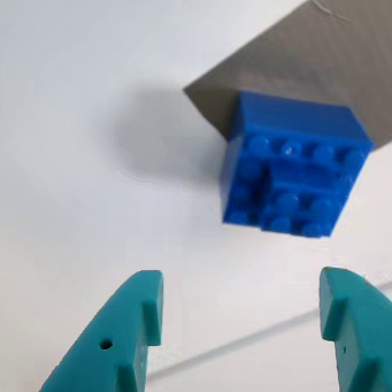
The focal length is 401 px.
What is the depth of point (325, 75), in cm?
9.8
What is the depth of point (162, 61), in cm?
9.6
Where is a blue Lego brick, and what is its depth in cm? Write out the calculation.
Pixel: (291, 174)
Edge pixels: (285, 233), (307, 102)
Size in pixels = sqrt((307 - 285)^2 + (233 - 102)^2) = 133 px
Actual size: about 3.2 cm
Depth = focal length * actual size / size in pixels = 401 * 3.2 / 133 = 9.6 cm
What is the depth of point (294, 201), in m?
0.088
